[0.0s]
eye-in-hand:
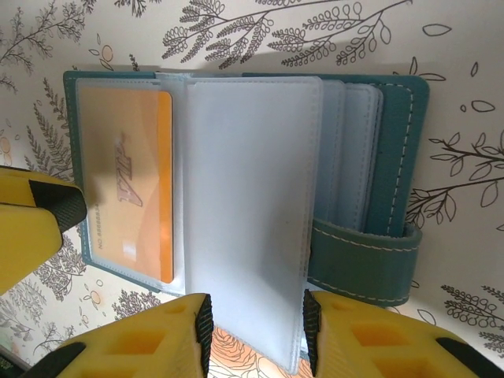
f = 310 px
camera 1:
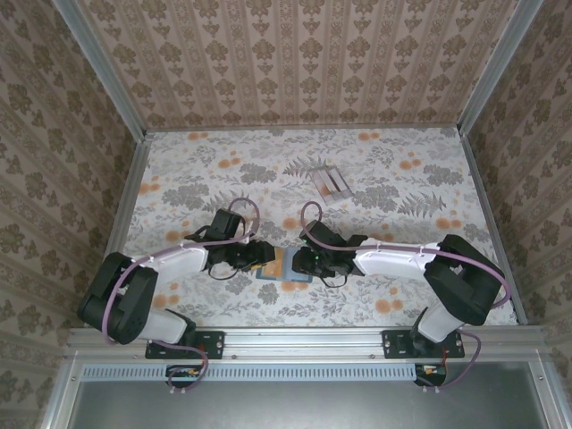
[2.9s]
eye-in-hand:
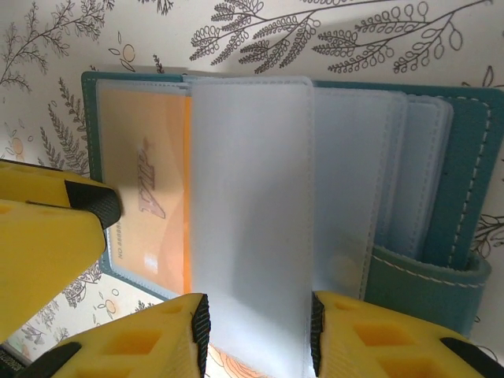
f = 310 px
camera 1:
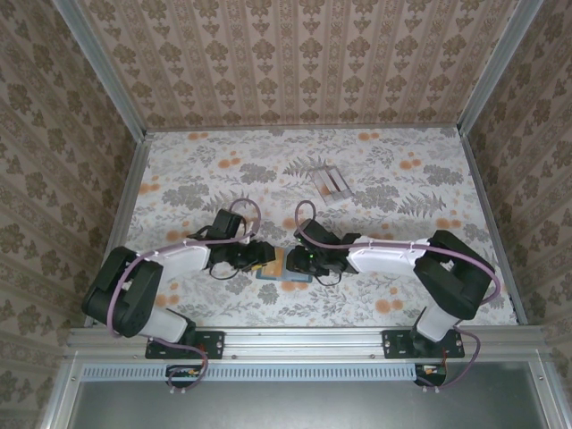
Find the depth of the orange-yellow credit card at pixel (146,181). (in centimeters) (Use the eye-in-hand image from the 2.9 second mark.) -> 13.0
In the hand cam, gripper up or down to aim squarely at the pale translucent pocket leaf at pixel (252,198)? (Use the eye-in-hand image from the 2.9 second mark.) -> up
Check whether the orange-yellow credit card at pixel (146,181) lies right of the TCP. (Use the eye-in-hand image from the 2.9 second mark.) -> No.
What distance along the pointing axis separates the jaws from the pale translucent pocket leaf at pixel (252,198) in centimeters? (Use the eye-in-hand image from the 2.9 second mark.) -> 1.6
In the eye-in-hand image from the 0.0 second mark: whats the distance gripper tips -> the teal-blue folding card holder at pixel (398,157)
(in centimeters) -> 6.0
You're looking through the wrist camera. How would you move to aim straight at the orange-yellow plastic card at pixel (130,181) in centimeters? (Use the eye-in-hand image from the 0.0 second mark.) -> left by 5.7 and up by 1.6
